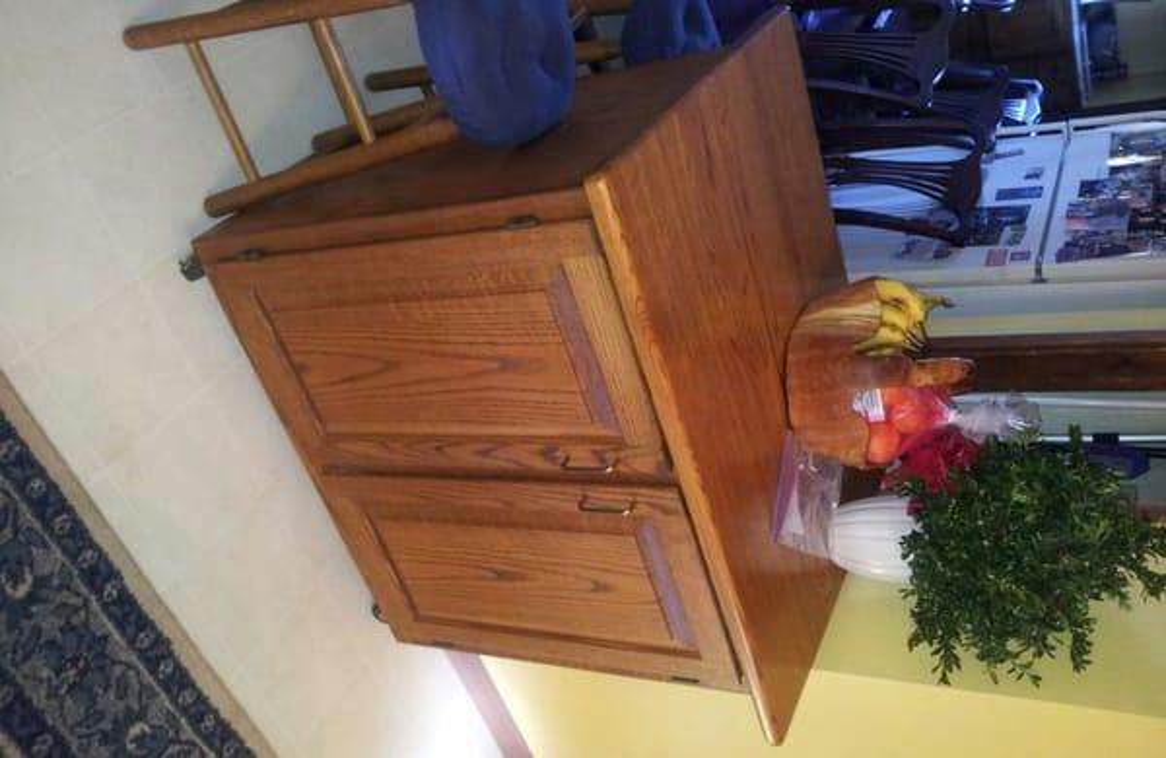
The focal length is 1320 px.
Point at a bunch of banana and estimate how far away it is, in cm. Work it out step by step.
Position in the image: (877, 315)
Endpoints: (803, 313), (951, 304)
Span in pixels = sqrt((951 - 803)^2 + (313 - 304)^2) = 148 px
Actual span ≈ 28.4 cm
Depth = focal length * actual span / span in pixels = 1320 * 28.4 / 148 = 253.3 cm
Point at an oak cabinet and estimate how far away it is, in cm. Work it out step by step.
Position in the image: (562, 374)
Endpoints: (527, 146), (615, 671)
Span in pixels = sqrt((615 - 527)^2 + (671 - 146)^2) = 532 px
Actual span ≈ 97.1 cm
Depth = focal length * actual span / span in pixels = 1320 * 97.1 / 532 = 240.9 cm
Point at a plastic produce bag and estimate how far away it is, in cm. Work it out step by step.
Position in the image: (931, 414)
Endpoints: (865, 420), (1038, 413)
Span in pixels = sqrt((1038 - 865)^2 + (420 - 413)^2) = 173 px
Actual span ≈ 32.6 cm
Depth = focal length * actual span / span in pixels = 1320 * 32.6 / 173 = 248.7 cm
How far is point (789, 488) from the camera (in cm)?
256.5
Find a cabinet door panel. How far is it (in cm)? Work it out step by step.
Position in the image: (447, 354)
Endpoints: (234, 319), (642, 381)
Span in pixels = sqrt((642 - 234)^2 + (381 - 319)^2) = 413 px
Actual span ≈ 74.4 cm
Depth = focal length * actual span / span in pixels = 1320 * 74.4 / 413 = 237.8 cm
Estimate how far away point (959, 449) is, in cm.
248.1
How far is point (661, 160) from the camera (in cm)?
216.4
